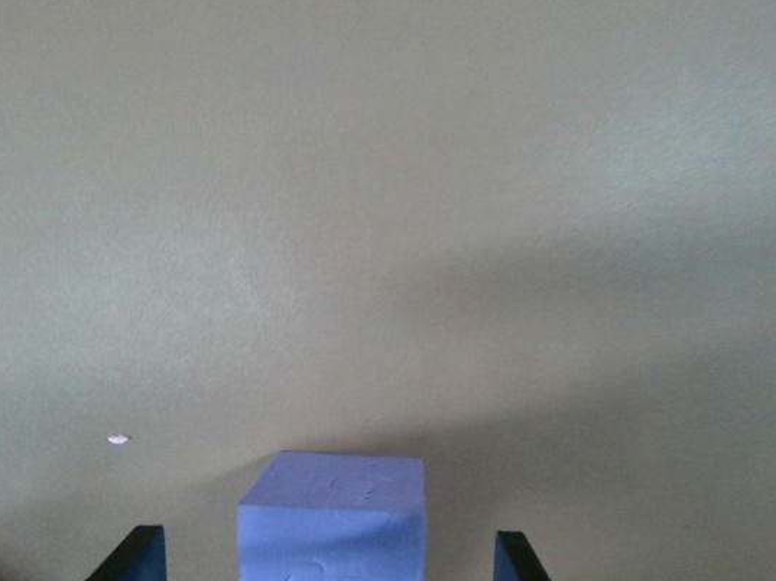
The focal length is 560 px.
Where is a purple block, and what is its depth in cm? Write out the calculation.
Position in the image: (334, 565)
Edge pixels: (239, 565), (424, 568)
Apparent size = sqrt((424 - 239)^2 + (568 - 565)^2) = 185 px
Real size ≈ 5.7 cm
Distance from the camera = focal length * real size / apparent size = 560 * 5.7 / 185 = 17.3 cm
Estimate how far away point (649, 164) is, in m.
0.22
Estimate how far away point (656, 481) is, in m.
0.23
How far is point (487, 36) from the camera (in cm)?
21.8
